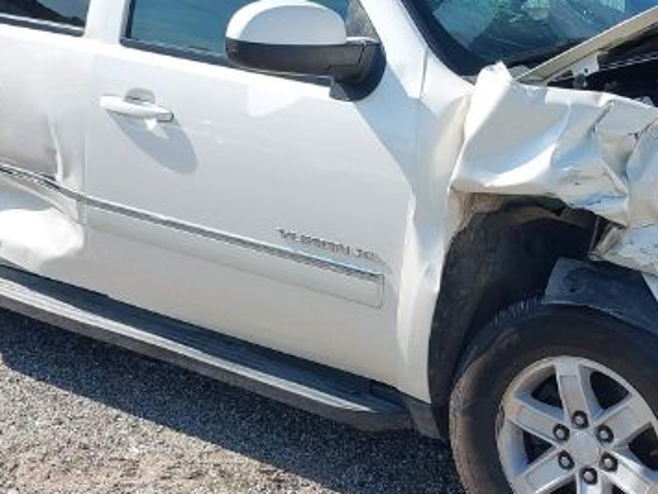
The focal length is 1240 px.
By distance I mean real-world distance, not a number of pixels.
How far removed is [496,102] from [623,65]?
523 millimetres

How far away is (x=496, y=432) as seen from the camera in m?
3.51

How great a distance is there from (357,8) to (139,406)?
1.79 metres

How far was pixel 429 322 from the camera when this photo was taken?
360 centimetres

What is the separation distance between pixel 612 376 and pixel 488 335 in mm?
400

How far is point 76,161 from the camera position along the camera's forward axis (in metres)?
4.45

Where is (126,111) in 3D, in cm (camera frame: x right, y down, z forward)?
(-68, -45, 422)

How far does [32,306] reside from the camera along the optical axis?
4.63 meters

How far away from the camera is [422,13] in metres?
3.72

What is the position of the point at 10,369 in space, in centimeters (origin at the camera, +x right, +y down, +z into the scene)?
(-127, 49, 504)

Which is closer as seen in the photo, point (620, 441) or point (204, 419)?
point (620, 441)

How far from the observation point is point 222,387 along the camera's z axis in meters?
4.86

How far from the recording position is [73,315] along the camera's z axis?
4527 mm

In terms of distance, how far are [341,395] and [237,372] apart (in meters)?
0.39

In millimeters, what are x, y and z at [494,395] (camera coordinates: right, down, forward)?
(468, 418, 3498)

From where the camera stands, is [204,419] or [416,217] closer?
[416,217]

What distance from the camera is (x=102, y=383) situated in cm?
490

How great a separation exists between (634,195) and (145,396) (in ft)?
7.55

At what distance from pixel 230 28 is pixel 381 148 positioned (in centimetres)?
55

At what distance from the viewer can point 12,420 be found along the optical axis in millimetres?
4566
